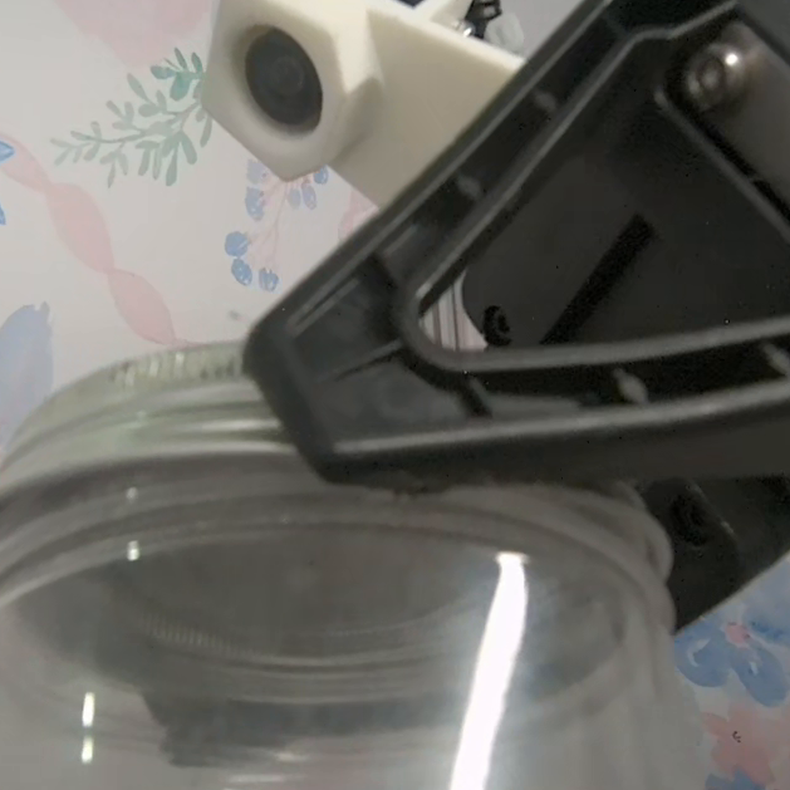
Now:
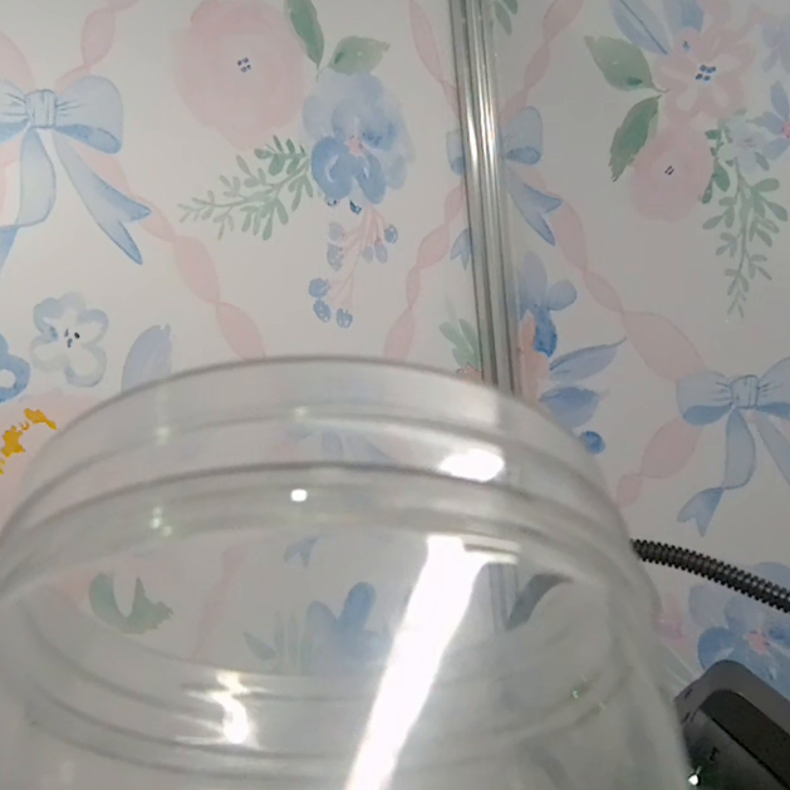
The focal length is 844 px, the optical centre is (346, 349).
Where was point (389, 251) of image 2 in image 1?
[320, 195]
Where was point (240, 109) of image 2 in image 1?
[131, 13]
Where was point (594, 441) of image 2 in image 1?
hidden
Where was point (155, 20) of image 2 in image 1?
out of view
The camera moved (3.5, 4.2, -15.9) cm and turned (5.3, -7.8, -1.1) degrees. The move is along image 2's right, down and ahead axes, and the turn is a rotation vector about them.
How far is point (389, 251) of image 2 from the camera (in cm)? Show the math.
Same point in image 1: (320, 195)
Lens distortion: small, but non-square pixels can throw off triangulation
Estimated depth ≈ 93.3 cm
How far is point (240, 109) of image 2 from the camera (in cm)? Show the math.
Same point in image 1: (131, 13)
Lens distortion: small, but non-square pixels can throw off triangulation
Estimated depth ≈ 81.3 cm
